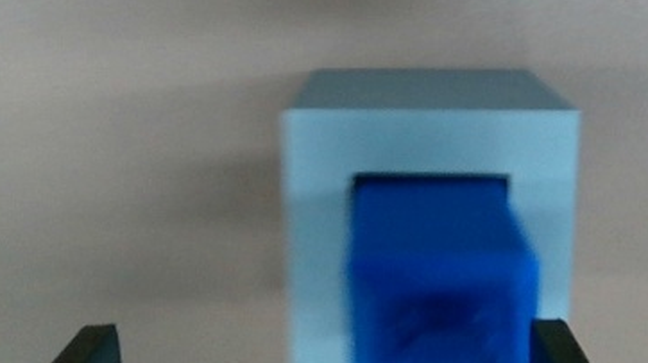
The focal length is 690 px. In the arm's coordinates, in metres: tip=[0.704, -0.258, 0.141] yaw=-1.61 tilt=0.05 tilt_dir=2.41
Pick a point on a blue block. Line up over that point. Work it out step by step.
Blue block: at (439, 317)
Going straight down, the gripper lands at: (337, 286)
Gap right in the image ≈ 0.024 m
Gap up in the image ≈ -0.008 m
Image right, in the arm's axes = (cos(yaw), sin(yaw)) = (cos(-1.61), sin(-1.61)) = (-0.039, -0.999)
Image up, in the arm's axes = (-sin(yaw), cos(yaw)) = (0.999, -0.039)
Move = gap right × image right + gap up × image up = 0.024 × (-0.039, -0.999) + (-0.008) × (0.999, -0.039) = (-0.009, -0.024) m
Goal = tip + move = (0.704, -0.258) + (-0.009, -0.024) = (0.695, -0.282) m
Distance to move = √((-0.009)² + (-0.024)²) = 0.026 m
Lined up to begin with (within 0.02 m)? 0.026 ≥ 0.02, so no
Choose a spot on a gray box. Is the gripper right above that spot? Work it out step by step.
Gray box: at (425, 118)
Going straight down, the gripper lands at: (337, 286)
Gap right in the image ≈ 0.024 m
Gap up in the image ≈ 0.030 m
Image right, in the arm's axes = (cos(yaw), sin(yaw)) = (cos(-1.61), sin(-1.61)) = (-0.039, -0.999)
Image up, in the arm's axes = (-sin(yaw), cos(yaw)) = (0.999, -0.039)
Move = gap right × image right + gap up × image up = 0.024 × (-0.039, -0.999) + 0.030 × (0.999, -0.039) = (0.029, -0.025) m
Goal = tip + move = (0.704, -0.258) + (0.029, -0.025) = (0.733, -0.283) m
Distance to move = √(0.029² + (-0.025)²) = 0.038 m
Lined up (within 0.02 m)? 0.038 ≥ 0.02, so no
